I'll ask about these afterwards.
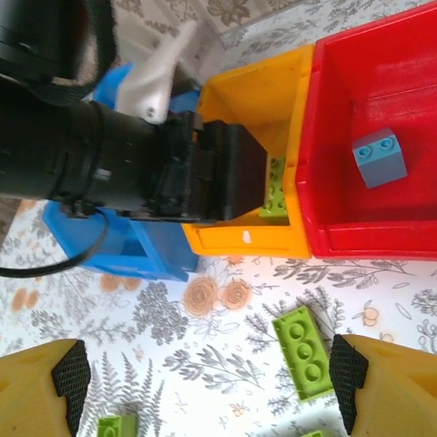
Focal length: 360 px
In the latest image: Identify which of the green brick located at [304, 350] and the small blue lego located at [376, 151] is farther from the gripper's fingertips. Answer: small blue lego
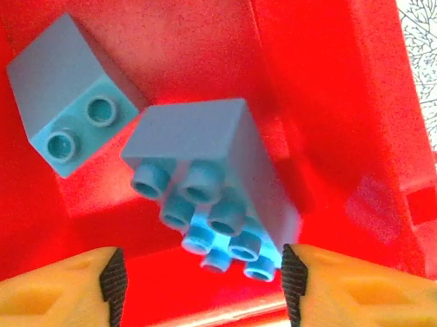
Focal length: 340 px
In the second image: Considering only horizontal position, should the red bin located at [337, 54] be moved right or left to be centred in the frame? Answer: left
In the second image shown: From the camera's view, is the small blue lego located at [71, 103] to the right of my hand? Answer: Nope.
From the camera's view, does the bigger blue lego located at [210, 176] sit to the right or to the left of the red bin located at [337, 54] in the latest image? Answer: left
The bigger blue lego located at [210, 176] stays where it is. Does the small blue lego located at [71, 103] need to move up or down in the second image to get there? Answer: down
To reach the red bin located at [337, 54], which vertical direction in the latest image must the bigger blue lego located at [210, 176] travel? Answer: up
